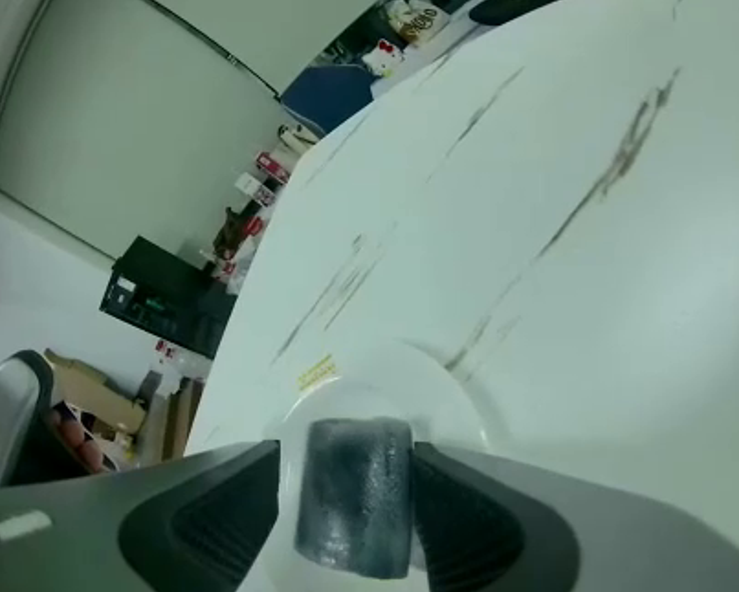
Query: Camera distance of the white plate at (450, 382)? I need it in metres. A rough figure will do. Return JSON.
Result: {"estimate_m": 0.12}
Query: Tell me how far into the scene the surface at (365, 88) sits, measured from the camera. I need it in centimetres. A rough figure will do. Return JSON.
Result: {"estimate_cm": 113}
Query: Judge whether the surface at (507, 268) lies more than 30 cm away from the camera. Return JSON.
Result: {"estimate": false}
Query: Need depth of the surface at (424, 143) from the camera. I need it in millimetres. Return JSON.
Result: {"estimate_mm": 242}
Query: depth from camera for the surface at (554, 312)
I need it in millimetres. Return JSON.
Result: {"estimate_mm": 110}
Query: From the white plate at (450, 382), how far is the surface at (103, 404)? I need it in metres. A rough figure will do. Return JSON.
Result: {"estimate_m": 4.19}
